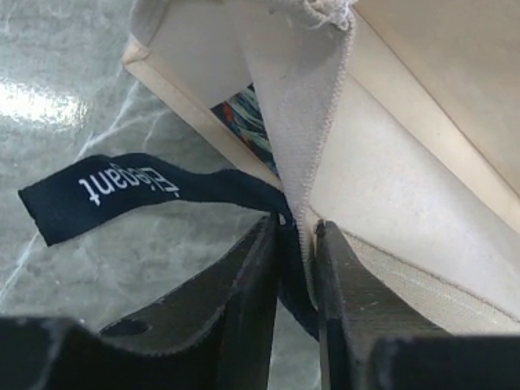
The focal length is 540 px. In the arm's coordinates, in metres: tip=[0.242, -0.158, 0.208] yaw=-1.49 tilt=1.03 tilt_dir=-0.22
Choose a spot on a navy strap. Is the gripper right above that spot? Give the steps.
Navy strap: pixel (105, 195)
Spot straight below the gripper: (296, 231)
Gap right in the picture ≈ -0.034 m
Gap up in the picture ≈ 0.014 m
Picture right, in the arm's axes = (cos(yaw), sin(yaw)) = (cos(-1.49), sin(-1.49)) = (0.081, -0.997)
Picture up, in the arm's axes = (-sin(yaw), cos(yaw)) = (0.997, 0.081)
Move = gap right × picture right + gap up × picture up = -0.034 × (0.081, -0.997) + 0.014 × (0.997, 0.081) = (0.011, 0.035) m
Target = tip + move = (0.242, -0.158) + (0.011, 0.035) = (0.253, -0.123) m
Length of the move = √(0.011² + 0.035²) = 0.037 m
Lined up (within 0.02 m)? 0.037 ≥ 0.02, so no
